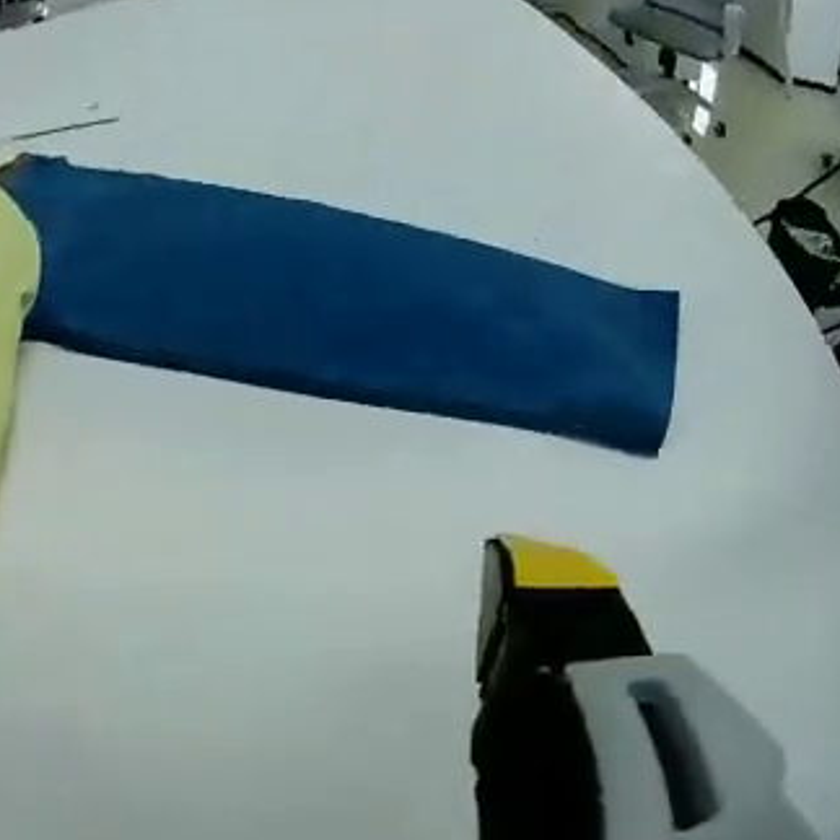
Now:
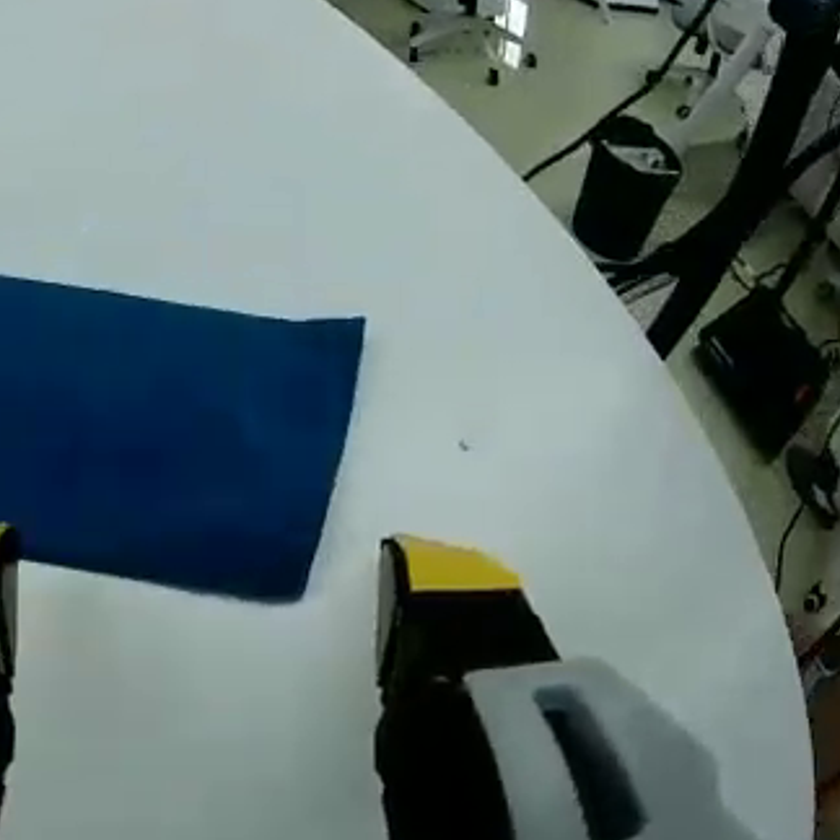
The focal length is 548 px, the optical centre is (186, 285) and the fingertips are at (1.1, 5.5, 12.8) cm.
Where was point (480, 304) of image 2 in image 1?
[730, 315]
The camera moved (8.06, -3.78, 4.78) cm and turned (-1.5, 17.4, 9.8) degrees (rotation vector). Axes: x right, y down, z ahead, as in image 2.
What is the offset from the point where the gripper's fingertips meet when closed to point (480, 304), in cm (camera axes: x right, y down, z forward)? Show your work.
Match in image 1: (730, 315)
Lens distortion: too large to triangulate
Estimated depth ≈ 18.3 cm
Right of the camera ≈ 10.9 cm
Down from the camera ≈ 0.7 cm
From the fingertips = (right, down, depth) − fingertips = (10.9, 0.7, 18.3) − (1.1, 5.5, 12.8) = (9.8, -4.8, 5.5) cm
Would the fingertips close on that exact spot? no
